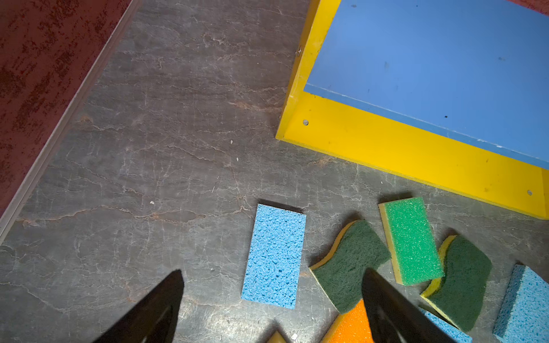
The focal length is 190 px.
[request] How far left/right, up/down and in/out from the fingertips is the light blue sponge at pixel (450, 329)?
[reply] 10.1 inches to the right, 8.9 inches down and 3.4 inches forward.
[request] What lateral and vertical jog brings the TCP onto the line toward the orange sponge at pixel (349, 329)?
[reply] 4.2 inches to the right and 8.2 inches down.
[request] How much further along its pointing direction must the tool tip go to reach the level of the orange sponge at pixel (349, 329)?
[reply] 3.2 inches.
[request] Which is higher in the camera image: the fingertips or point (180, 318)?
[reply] The fingertips.
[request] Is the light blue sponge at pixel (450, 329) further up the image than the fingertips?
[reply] No.
